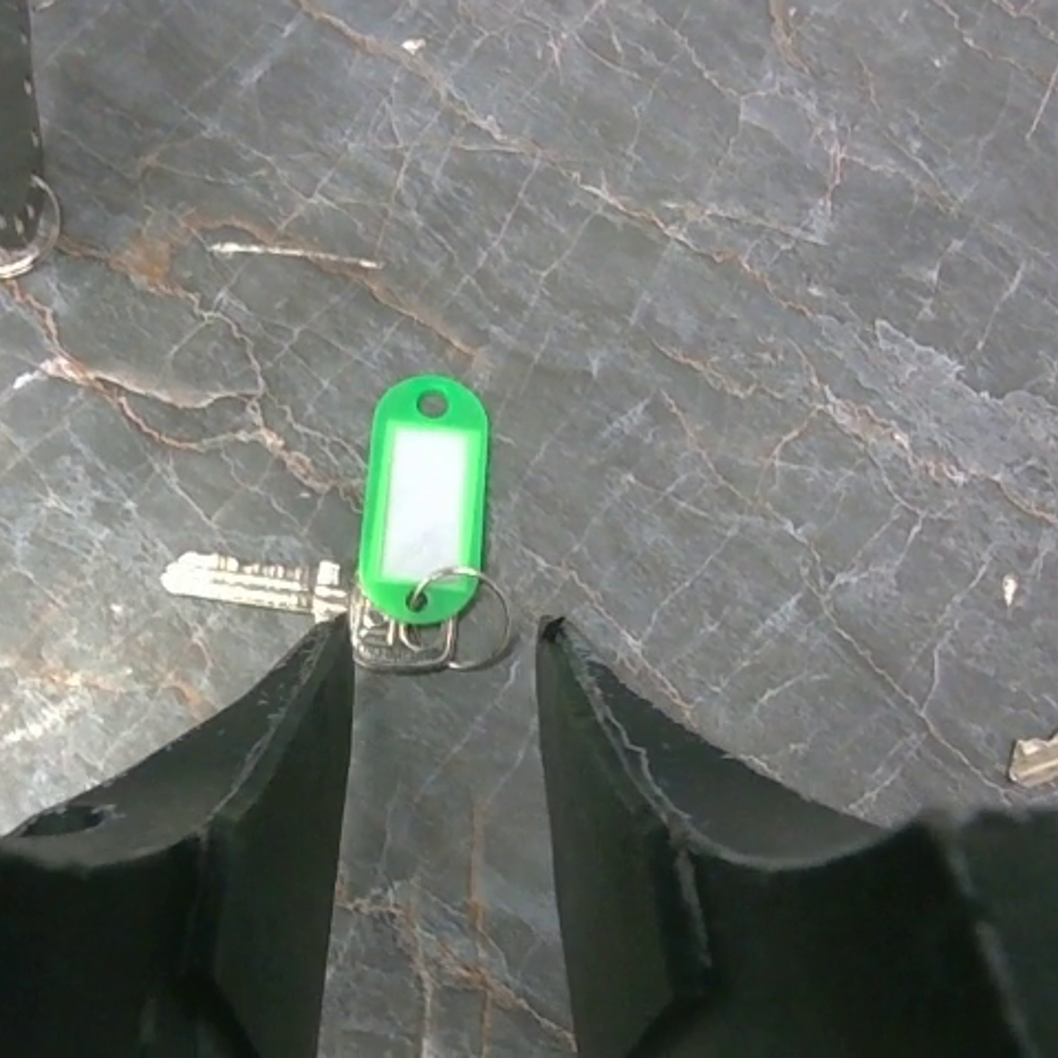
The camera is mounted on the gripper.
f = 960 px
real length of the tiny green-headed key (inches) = 2
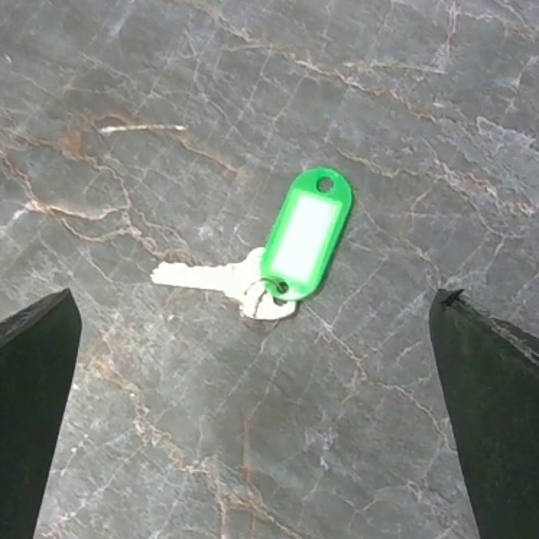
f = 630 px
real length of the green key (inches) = 2
